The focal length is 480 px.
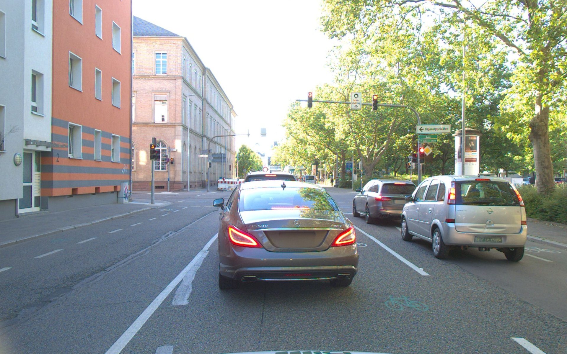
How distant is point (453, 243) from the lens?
9.06 meters

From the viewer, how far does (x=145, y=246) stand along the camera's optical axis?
10.7 metres

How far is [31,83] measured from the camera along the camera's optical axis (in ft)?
53.6

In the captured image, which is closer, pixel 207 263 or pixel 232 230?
pixel 232 230

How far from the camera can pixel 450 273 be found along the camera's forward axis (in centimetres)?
774

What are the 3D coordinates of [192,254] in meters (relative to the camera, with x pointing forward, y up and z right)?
(9.50, -1.53, -1.91)

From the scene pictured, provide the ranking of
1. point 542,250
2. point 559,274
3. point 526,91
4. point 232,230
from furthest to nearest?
point 526,91, point 542,250, point 559,274, point 232,230

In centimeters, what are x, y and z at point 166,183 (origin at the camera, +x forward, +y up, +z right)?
(4407, -78, -1128)

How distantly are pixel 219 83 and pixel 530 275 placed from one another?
60.4m

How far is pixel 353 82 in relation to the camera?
162 ft

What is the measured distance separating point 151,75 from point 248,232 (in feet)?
136

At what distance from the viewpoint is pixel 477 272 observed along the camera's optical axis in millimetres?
7912

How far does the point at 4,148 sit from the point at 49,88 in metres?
3.72

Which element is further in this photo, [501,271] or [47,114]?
[47,114]

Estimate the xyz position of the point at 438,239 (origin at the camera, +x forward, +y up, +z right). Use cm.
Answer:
(958, -125, 303)

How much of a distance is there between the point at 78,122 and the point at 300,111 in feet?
172

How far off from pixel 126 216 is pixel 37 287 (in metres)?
12.7

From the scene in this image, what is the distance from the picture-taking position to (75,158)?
19.8 metres

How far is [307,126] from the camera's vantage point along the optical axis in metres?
71.0

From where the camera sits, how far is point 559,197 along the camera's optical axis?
15.0 meters

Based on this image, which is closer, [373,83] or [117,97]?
[117,97]

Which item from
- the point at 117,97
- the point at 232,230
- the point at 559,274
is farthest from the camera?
the point at 117,97

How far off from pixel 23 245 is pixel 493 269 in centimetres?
1002
